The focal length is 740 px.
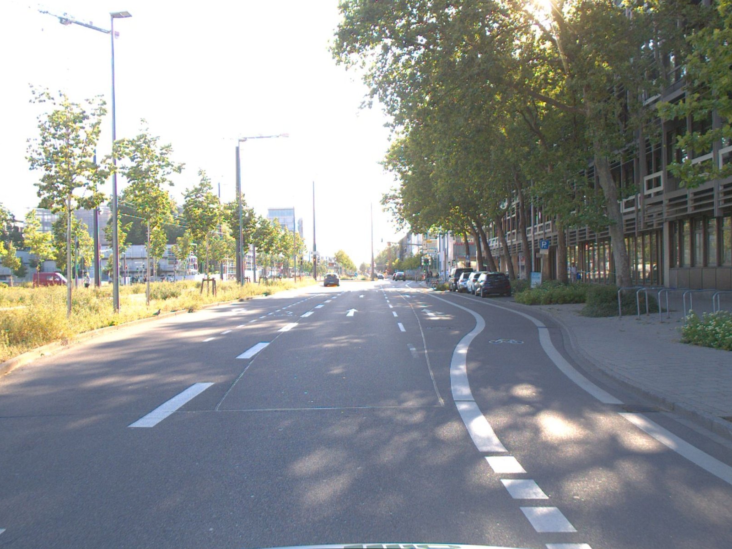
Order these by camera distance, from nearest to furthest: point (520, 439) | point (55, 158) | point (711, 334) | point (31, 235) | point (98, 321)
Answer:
1. point (520, 439)
2. point (711, 334)
3. point (55, 158)
4. point (98, 321)
5. point (31, 235)

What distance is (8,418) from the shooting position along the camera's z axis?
26.2ft

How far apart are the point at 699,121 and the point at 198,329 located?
43.5ft

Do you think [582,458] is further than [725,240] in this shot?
No

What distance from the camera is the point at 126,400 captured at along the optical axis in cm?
924

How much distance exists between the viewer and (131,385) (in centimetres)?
1033

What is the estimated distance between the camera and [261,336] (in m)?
18.1

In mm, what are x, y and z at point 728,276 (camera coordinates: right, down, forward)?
(14397, 58, 29438)

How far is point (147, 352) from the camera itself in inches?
584

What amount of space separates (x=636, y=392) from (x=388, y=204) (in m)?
70.1

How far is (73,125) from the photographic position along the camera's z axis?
17.7 metres

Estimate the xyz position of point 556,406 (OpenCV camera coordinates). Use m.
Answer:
(2.27, 1.50, 8.79)

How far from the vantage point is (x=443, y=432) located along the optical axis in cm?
724

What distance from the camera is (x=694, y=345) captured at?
14.2 metres

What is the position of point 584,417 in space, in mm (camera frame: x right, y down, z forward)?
(2398, 1489, 8116)

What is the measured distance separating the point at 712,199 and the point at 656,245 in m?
15.3

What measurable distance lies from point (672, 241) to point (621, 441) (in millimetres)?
30738

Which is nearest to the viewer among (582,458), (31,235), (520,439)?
(582,458)

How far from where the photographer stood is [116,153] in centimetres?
1865

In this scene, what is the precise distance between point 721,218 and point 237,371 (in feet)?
82.3

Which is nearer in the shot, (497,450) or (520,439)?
(497,450)

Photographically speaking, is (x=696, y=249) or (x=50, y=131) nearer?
(x=50, y=131)

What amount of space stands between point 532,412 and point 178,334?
41.2 feet
